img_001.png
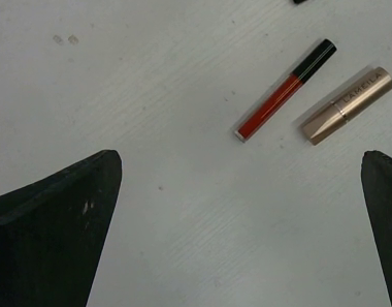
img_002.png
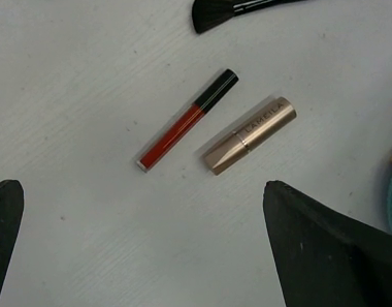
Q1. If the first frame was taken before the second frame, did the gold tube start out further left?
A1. no

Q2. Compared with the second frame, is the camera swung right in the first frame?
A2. no

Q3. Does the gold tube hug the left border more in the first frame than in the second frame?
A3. no

